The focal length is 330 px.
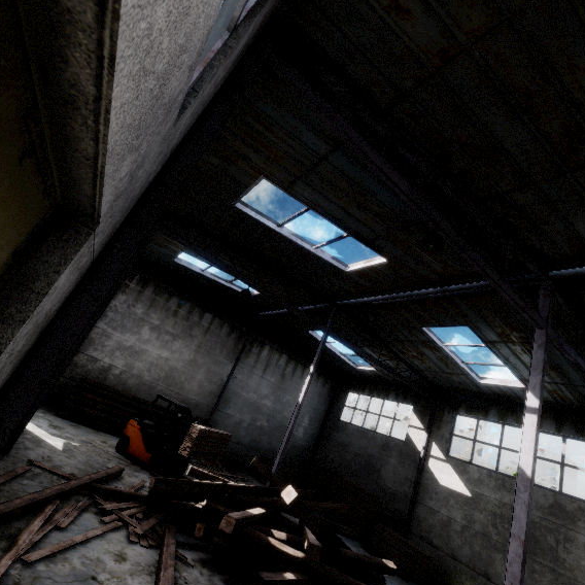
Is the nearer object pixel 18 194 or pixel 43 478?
pixel 18 194

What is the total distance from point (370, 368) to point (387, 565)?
38.2ft

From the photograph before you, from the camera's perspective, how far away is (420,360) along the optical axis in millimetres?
15688

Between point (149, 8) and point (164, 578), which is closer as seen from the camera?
point (149, 8)

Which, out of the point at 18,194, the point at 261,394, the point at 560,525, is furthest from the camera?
the point at 261,394

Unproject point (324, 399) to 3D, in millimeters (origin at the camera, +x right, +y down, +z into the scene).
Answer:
(2328, 7573, 23482)

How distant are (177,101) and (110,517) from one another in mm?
8804

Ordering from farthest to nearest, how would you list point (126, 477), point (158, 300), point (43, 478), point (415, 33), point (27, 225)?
point (158, 300)
point (126, 477)
point (43, 478)
point (415, 33)
point (27, 225)

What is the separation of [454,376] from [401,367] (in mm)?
2826

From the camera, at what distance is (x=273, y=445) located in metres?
21.1

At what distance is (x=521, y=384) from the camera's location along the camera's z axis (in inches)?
517

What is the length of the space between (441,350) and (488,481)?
5.72m

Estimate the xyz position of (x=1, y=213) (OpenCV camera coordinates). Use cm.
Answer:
(-119, -32, 135)

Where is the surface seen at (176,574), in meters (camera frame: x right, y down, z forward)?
(-2.23, 5.46, 6.49)

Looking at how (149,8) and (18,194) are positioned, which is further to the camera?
(18,194)

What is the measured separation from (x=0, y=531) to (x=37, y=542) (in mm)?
588

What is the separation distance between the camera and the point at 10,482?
715cm

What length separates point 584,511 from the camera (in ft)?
36.6

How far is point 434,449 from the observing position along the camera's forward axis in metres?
16.2

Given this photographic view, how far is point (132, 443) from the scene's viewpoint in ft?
40.8

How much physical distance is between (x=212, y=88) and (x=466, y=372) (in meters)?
15.0

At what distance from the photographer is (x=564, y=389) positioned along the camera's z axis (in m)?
11.8

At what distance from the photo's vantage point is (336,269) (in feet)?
37.5
